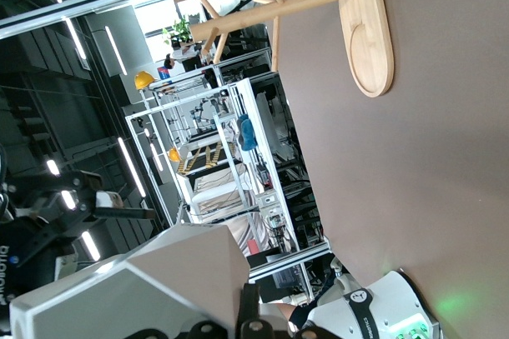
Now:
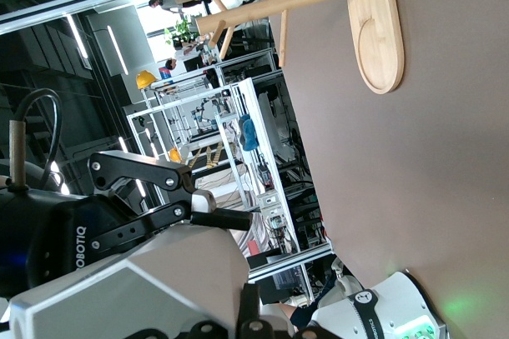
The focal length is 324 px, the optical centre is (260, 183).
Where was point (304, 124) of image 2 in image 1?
[300, 125]
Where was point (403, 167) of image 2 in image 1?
[395, 169]
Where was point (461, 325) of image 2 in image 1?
[453, 322]
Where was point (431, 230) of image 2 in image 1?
[423, 230]
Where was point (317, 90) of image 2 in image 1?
[312, 92]
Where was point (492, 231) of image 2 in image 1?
[480, 232]
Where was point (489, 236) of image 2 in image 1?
[477, 237]
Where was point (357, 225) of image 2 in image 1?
[353, 224]
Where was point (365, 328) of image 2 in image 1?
[360, 327]
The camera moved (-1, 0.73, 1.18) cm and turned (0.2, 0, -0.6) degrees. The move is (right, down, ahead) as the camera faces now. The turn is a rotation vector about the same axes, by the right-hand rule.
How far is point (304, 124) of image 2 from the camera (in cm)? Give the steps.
Match in image 1: (300, 125)
Lens distortion: small
Without the rotation = (300, 125) rotated by (-0.2, 0, 0.6) degrees = (301, 127)
Disparity in x = 301 - 304 = -3 px, too small to triangulate
Estimated depth ≈ 121.0 cm
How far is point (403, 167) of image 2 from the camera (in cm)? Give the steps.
Match in image 1: (395, 169)
Lens distortion: small
Without the rotation = (395, 169) rotated by (-0.2, 0, 0.6) degrees = (395, 172)
Disparity in x = 395 - 403 = -8 px, too small to triangulate
Estimated depth ≈ 61.8 cm
